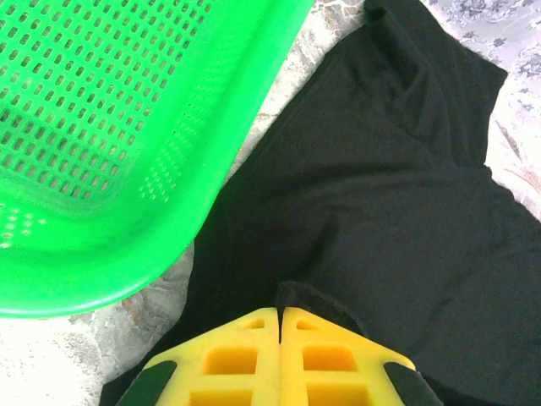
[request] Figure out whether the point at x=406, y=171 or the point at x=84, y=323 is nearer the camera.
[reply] The point at x=84, y=323
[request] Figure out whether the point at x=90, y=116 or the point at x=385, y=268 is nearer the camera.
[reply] The point at x=90, y=116
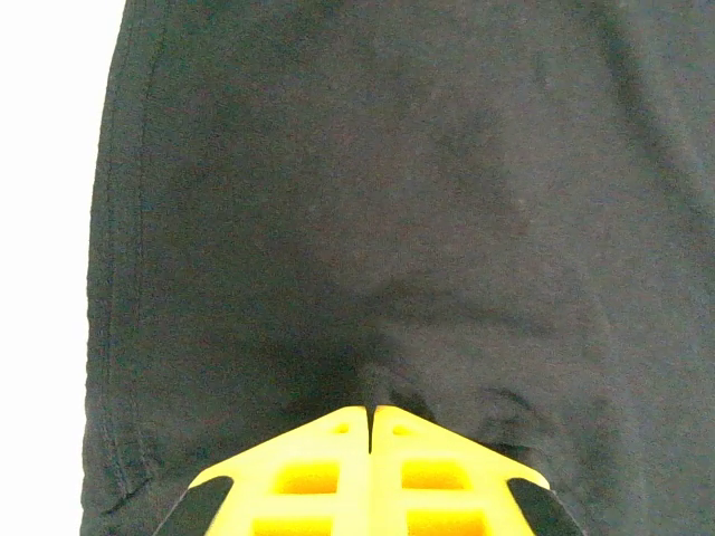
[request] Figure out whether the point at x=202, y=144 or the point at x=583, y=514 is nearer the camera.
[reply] The point at x=202, y=144
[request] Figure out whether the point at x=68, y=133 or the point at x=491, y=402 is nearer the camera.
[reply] The point at x=68, y=133
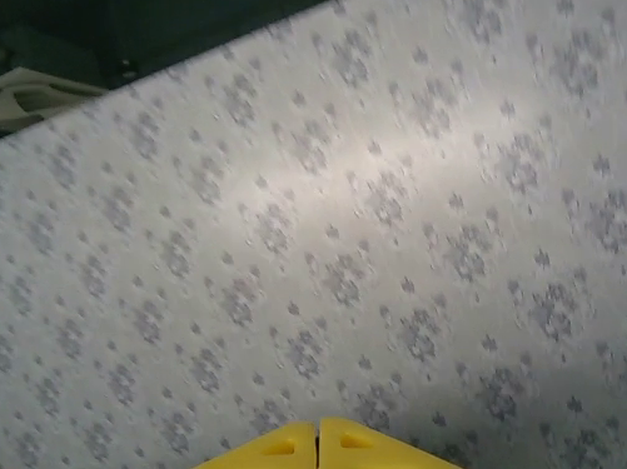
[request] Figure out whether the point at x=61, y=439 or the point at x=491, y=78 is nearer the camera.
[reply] The point at x=491, y=78
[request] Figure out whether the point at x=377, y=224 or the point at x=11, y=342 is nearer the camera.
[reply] The point at x=377, y=224
